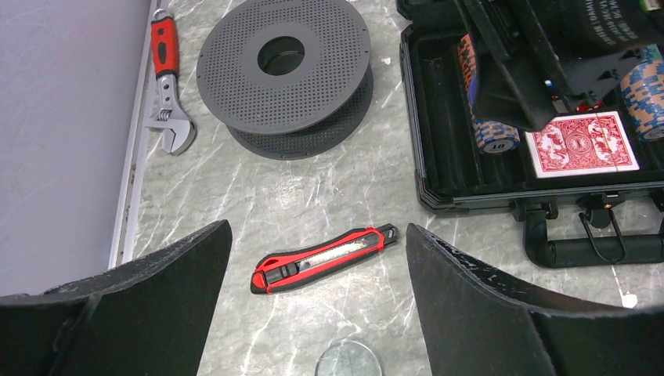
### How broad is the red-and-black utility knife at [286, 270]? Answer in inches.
1.3 in

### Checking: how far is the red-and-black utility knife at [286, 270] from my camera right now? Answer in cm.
34.3 cm

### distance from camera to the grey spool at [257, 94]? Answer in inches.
14.2 in

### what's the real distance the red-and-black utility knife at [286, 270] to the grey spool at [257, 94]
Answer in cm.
18.8 cm

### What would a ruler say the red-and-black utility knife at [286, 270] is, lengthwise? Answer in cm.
15.5 cm

